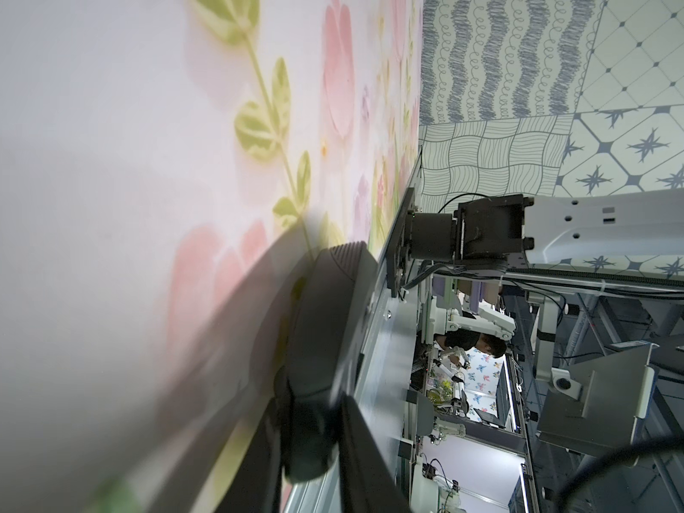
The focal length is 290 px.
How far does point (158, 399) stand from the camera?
0.217 feet

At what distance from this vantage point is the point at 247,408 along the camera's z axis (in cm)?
10.3

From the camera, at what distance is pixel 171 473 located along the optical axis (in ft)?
0.237

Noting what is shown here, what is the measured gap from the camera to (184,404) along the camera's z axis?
0.242 feet

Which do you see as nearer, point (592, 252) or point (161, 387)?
point (161, 387)

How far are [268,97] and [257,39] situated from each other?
0.016m

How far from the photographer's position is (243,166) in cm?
8.8

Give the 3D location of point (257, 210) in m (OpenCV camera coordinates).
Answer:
(-0.030, -0.015, 0.098)

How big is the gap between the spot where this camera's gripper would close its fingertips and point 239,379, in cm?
2.7

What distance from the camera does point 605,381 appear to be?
25.80 inches

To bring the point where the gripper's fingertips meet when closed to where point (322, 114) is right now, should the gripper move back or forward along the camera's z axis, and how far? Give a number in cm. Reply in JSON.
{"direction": "forward", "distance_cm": 4.6}

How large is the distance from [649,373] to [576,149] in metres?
0.387

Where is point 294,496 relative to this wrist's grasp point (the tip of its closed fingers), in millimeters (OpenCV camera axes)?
(-15, 67, 52)

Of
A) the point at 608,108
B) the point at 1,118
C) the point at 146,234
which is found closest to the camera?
the point at 1,118

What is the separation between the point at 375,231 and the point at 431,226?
13.7 centimetres

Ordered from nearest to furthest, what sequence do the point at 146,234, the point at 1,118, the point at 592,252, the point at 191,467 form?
the point at 1,118 < the point at 146,234 < the point at 191,467 < the point at 592,252

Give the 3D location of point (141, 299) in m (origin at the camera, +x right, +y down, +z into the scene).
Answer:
(-0.045, 0.009, 0.060)

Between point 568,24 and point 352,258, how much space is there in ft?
2.139

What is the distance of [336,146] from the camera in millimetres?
165

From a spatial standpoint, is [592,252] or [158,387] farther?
[592,252]

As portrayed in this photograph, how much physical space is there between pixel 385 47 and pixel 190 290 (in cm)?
27.3

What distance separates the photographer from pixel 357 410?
0.088 meters

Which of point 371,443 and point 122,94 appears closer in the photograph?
point 122,94

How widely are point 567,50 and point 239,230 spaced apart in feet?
2.267

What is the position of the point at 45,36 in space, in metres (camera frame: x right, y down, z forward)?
(-0.047, -0.032, 0.040)

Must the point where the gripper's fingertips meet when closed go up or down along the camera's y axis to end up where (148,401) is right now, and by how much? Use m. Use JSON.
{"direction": "up", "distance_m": 0.016}

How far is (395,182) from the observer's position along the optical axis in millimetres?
375
